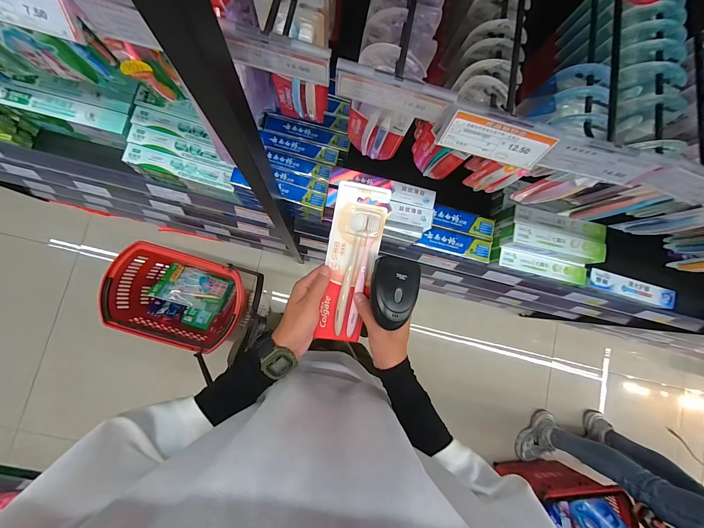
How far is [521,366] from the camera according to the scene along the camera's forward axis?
5.360 ft

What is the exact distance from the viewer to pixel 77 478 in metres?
0.291

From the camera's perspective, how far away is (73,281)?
1.335m

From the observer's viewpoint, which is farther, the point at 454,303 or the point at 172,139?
the point at 454,303

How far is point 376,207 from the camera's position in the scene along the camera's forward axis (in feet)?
1.305

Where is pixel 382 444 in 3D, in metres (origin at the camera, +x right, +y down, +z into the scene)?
(0.033, 0.192, 0.316)

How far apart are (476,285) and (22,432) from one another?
196.4 cm

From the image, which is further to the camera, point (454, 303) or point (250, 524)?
point (454, 303)

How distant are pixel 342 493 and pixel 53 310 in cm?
169.3

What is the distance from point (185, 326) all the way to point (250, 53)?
45.65 inches

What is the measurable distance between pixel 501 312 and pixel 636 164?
161.3 centimetres

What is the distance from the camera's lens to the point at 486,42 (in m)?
0.306

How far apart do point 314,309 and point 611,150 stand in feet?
1.138

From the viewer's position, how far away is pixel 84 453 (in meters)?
0.304

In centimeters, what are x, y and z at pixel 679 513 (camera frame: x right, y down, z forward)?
(107.1, 81.8, 97.7)

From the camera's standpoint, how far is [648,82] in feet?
1.113

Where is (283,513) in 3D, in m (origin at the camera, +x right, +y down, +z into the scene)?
(-0.049, 0.178, 0.212)

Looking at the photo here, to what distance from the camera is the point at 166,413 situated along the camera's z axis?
38.4cm

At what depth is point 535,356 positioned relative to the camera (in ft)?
5.375

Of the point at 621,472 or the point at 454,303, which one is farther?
the point at 454,303

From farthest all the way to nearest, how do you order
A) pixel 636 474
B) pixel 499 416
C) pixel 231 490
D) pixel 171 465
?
pixel 499 416
pixel 636 474
pixel 171 465
pixel 231 490

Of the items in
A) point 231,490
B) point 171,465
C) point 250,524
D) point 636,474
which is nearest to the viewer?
point 250,524

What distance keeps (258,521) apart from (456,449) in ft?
0.980
